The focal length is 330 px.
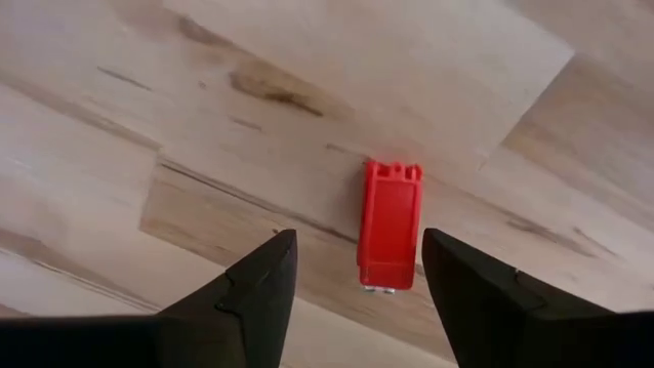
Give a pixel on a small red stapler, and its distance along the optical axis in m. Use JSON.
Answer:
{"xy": [390, 226], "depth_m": 0.111}

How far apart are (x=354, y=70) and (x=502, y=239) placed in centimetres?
8.5

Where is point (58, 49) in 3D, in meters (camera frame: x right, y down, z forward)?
(-0.090, -0.045, 0.112)

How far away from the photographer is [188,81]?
111mm

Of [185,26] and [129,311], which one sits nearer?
[185,26]

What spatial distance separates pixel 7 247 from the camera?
6.42 inches

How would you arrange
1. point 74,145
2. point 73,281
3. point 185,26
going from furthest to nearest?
point 73,281 → point 74,145 → point 185,26

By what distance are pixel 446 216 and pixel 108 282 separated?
6.47 inches

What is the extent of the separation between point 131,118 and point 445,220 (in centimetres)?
12.2

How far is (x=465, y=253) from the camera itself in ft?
0.276

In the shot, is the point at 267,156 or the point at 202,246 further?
the point at 202,246

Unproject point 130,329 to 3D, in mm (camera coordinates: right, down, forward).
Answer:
(-21, 16, 36)

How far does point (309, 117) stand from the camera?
0.112 meters

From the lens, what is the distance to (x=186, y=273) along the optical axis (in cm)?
15.7

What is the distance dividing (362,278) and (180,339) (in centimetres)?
8.2

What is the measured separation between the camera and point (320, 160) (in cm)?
11.9

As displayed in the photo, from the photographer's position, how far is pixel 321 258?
142mm

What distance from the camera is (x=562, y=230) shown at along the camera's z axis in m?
0.121
